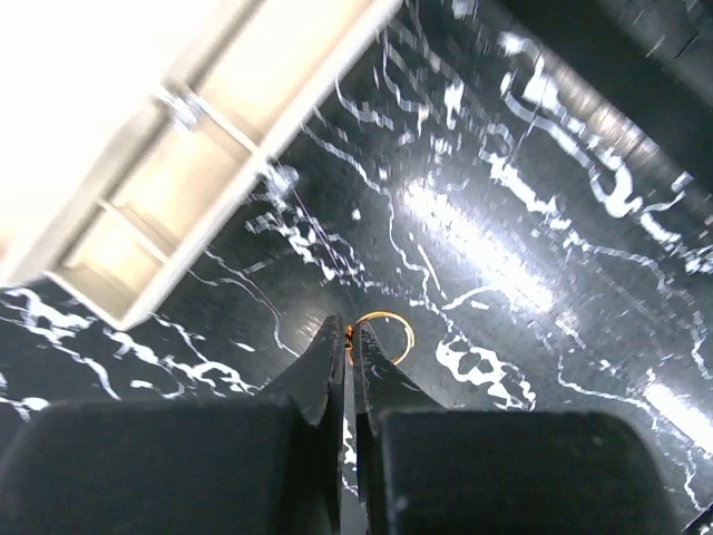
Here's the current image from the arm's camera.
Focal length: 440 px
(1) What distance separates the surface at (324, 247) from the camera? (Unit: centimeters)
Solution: 25
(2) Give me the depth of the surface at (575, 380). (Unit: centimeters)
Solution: 26
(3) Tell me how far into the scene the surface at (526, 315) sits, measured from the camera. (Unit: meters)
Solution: 0.26
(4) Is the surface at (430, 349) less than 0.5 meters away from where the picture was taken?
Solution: Yes
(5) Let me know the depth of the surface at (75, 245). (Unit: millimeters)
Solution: 224
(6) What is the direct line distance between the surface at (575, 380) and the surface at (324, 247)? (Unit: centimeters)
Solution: 17
